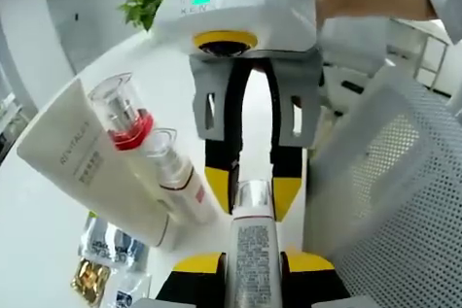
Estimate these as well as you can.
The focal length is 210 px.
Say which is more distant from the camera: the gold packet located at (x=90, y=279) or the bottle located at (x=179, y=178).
gold packet
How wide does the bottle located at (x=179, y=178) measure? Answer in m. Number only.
0.03
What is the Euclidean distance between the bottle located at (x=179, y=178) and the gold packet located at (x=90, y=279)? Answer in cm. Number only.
20
